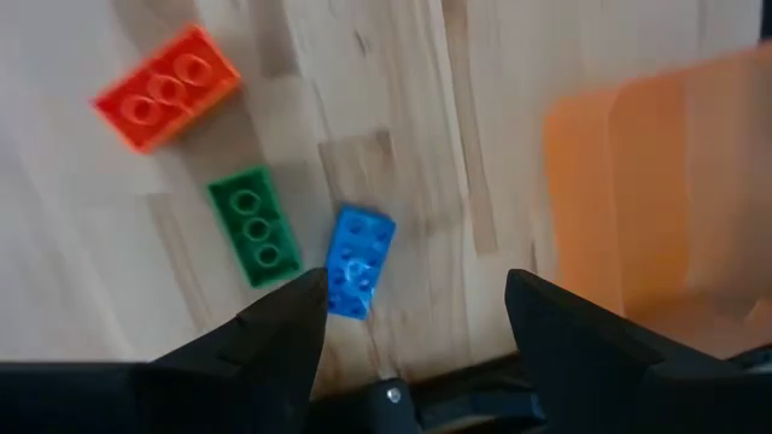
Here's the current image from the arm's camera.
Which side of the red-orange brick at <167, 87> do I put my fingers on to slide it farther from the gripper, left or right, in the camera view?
right
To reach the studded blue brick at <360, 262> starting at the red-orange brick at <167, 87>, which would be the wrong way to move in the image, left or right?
left
